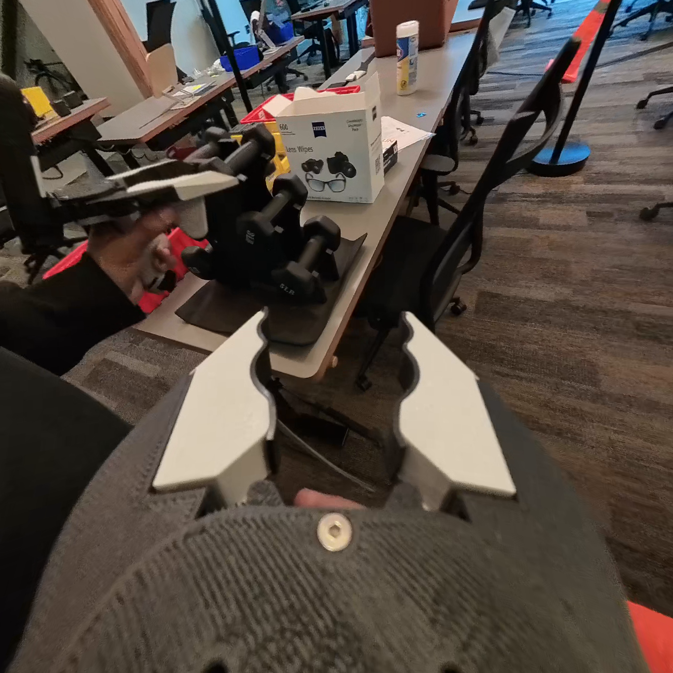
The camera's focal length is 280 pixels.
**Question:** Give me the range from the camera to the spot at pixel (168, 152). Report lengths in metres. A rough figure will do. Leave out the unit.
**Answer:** 2.57

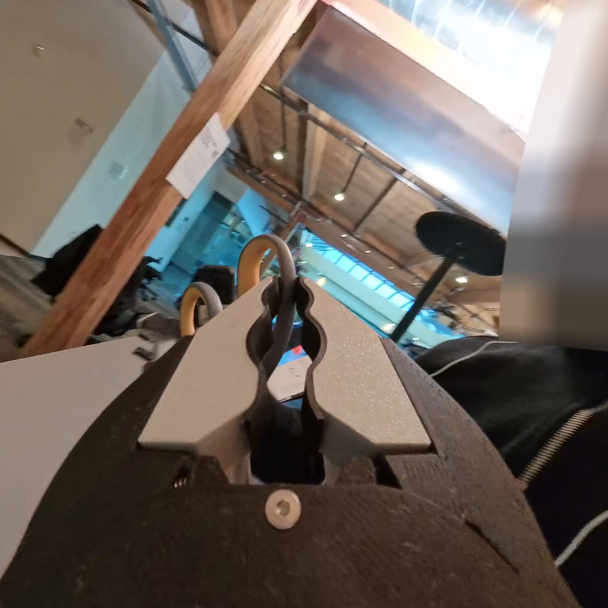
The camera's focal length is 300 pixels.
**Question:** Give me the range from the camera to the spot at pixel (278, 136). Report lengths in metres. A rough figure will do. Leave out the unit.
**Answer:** 4.96

